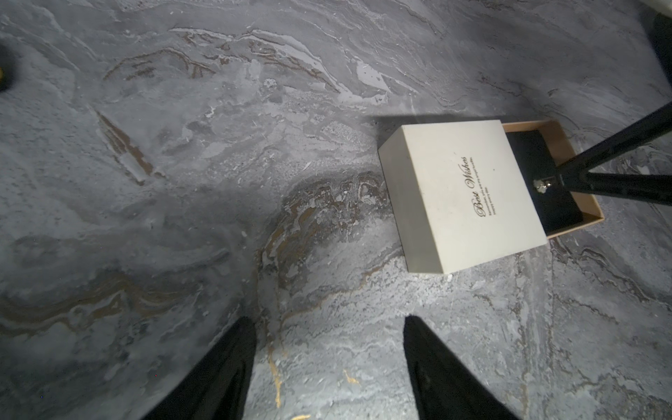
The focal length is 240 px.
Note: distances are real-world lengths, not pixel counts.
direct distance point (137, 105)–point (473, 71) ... 298 mm
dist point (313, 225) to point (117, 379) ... 122 mm
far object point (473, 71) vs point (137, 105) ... Point (473, 71)
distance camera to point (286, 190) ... 160 mm
